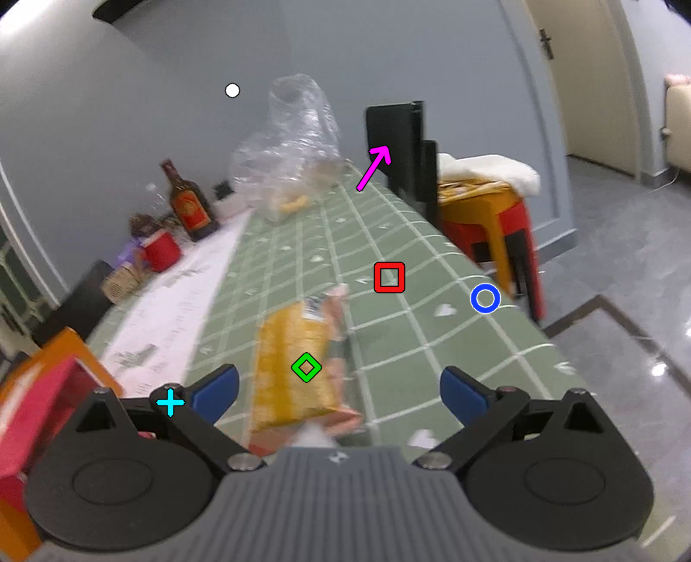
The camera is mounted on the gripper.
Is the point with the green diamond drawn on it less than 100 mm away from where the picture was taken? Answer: No.
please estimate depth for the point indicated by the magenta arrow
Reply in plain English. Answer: Its depth is about 645 mm.
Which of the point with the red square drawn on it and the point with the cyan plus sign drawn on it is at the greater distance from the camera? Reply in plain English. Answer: The point with the red square drawn on it is the farther one.
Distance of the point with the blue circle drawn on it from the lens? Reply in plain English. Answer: Roughly 223 mm from the viewpoint.
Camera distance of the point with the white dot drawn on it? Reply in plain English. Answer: About 788 mm from the camera.
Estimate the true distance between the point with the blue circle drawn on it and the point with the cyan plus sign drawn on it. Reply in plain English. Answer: I get 214 mm.
